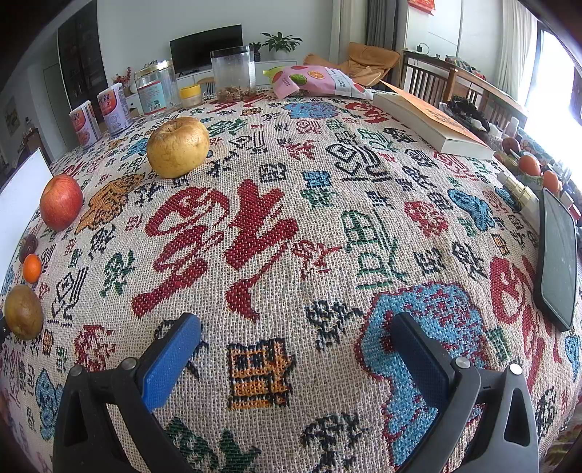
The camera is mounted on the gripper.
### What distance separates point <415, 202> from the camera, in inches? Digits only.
6.6

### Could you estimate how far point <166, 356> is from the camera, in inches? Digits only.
2.7

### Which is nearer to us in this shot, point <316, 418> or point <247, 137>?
point <316, 418>

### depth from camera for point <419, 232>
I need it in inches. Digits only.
5.8

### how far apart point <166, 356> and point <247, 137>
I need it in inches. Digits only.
9.5

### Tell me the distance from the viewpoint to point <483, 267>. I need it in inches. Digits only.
5.0

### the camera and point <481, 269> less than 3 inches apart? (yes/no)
No.

